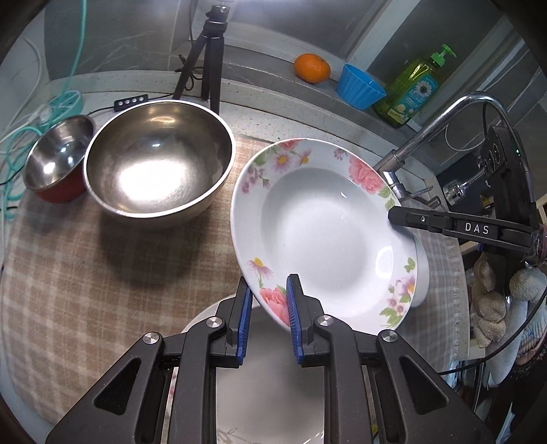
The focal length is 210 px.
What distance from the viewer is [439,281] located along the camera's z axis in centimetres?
34.5

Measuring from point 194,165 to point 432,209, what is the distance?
57.4cm

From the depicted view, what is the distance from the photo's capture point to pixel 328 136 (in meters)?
0.43

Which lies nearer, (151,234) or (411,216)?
(411,216)

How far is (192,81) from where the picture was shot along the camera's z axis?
0.28 m

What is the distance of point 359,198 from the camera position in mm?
200

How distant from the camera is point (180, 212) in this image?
143 mm

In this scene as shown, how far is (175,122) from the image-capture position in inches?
7.66

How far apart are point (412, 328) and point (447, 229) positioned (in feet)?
0.83

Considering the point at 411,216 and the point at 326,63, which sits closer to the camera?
the point at 411,216

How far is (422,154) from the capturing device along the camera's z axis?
47.9 cm

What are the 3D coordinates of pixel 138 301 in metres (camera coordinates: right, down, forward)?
(-0.126, 0.072, 0.164)

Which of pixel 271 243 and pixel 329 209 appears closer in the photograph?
pixel 271 243

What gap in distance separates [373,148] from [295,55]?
30.4 cm

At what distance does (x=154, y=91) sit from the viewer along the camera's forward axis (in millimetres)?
312

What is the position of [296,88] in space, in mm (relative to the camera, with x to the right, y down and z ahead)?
(54, -275, 351)

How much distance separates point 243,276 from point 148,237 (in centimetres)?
13.6

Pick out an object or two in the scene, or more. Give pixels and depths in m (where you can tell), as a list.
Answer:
- small steel bowl (57,157)
- large steel bowl (153,161): 0.194 m
- tripod (215,63): 0.226 m
- blue cup (359,87): 0.328 m
- green soap bottle (410,92): 0.323 m
- cloth (85,273)
